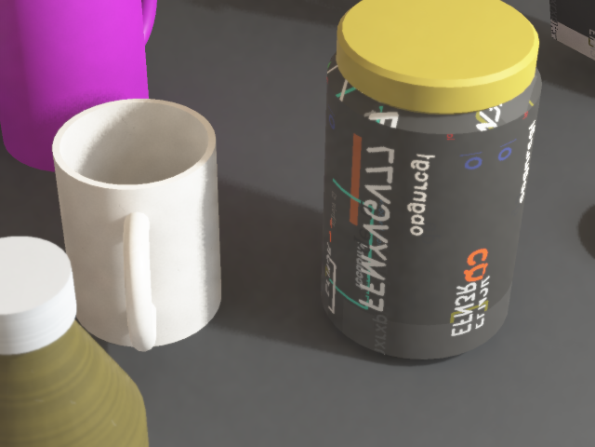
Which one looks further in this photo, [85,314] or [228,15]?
[228,15]

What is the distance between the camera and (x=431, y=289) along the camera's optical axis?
0.503 m

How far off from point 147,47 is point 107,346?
26.2 cm

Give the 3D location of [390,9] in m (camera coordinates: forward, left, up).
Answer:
(0.491, -0.037, 0.084)

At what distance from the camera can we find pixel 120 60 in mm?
619

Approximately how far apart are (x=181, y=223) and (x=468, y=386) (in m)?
0.138

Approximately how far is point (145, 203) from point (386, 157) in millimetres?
98

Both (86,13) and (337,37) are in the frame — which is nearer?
(337,37)

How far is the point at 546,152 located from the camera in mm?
662

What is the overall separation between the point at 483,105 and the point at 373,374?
13.4 centimetres

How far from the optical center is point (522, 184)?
0.498m

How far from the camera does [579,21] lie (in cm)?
69.6

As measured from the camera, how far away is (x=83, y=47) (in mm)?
601

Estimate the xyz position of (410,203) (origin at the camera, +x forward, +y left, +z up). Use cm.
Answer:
(47.8, -4.4, 0.8)

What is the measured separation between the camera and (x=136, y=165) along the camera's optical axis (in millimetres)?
559

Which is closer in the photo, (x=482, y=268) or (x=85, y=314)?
(x=482, y=268)

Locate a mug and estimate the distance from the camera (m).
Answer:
[140,220], 0.489 m

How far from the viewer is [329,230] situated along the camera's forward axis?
20.48 inches
